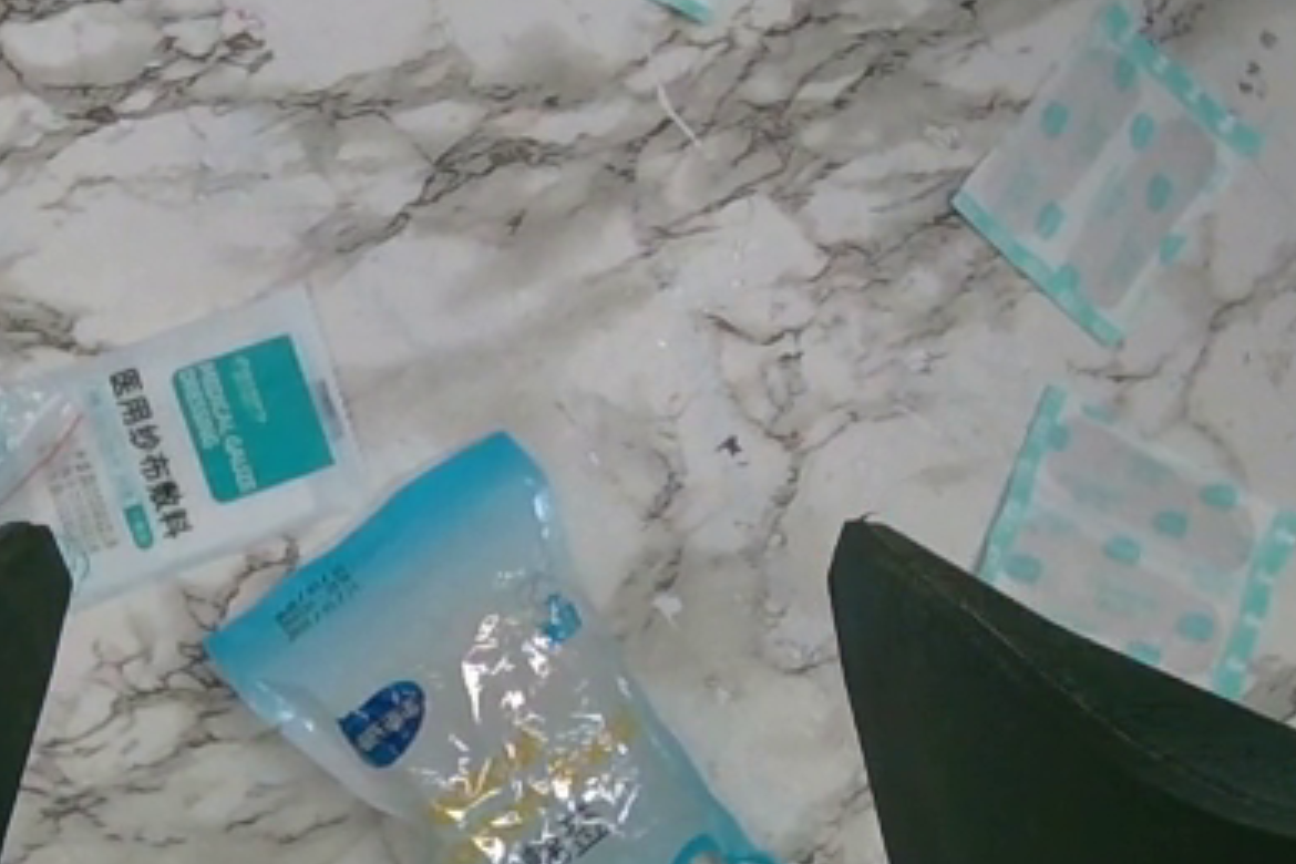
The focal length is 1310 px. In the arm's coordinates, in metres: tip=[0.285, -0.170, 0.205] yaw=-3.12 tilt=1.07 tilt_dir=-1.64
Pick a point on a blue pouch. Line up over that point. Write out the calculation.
Blue pouch: pixel (546, 855)
Spot straight below the gripper: (354, 599)
Gap right in the picture ~ 0.046 m
Gap up in the picture ~ -0.059 m
Picture right, in the arm's axes = (cos(yaw), sin(yaw)) = (cos(-3.12), sin(-3.12)) = (-1.000, -0.022)
Picture up, in the arm's axes = (-sin(yaw), cos(yaw)) = (0.022, -1.000)
Move = gap right * picture right + gap up * picture up = 0.046 * (-1.000, -0.022) + (-0.059) * (0.022, -1.000) = (-0.047, 0.058) m
Goal = tip + move = (0.285, -0.170) + (-0.047, 0.058) = (0.238, -0.112) m
Length of the move = sqrt((-0.047)**2 + 0.058**2) = 0.075 m
Lined up already (within 0.02 m)? 0.075 >= 0.02, so no
